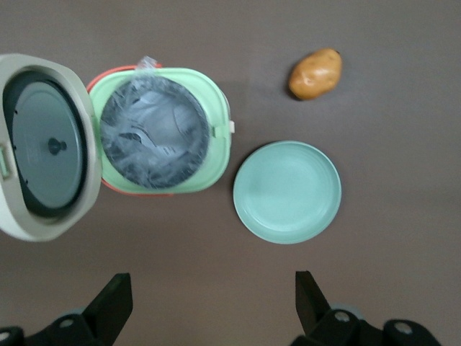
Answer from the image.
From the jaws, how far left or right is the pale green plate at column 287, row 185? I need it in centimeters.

10.9 to the right

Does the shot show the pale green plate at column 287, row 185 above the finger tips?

yes

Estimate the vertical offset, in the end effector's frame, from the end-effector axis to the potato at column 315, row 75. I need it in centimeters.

17.0 up

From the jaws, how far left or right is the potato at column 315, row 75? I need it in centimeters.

13.7 to the right

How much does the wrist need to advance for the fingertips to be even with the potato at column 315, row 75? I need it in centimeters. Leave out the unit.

30.4

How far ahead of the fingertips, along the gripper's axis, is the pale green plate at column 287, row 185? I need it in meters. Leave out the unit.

0.378

